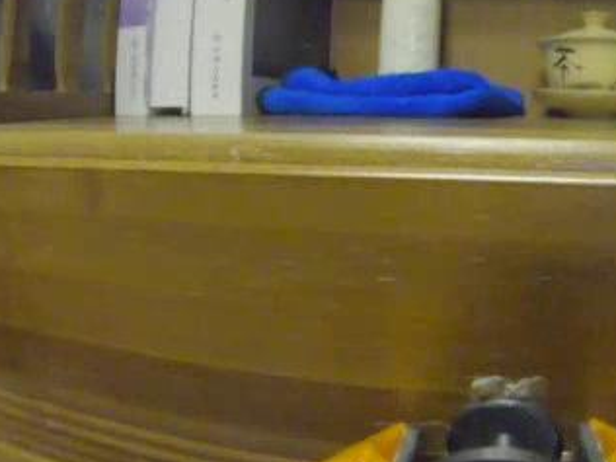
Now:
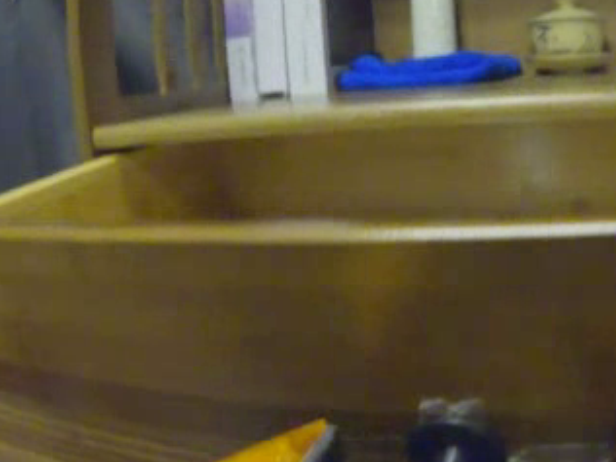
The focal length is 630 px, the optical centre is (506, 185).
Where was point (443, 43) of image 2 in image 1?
[419, 59]
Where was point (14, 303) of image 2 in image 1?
moved
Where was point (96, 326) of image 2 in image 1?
moved
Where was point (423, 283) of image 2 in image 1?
moved
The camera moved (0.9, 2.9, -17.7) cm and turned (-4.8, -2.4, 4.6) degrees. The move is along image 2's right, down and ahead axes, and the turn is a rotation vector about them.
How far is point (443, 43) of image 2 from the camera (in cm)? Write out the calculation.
Match in image 1: (419, 59)
Lens distortion: too large to triangulate
Estimated depth ≈ 60.7 cm
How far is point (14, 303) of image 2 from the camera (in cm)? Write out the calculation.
Match in image 1: it moved, so can't triangulate
Estimated depth ≈ 15.0 cm
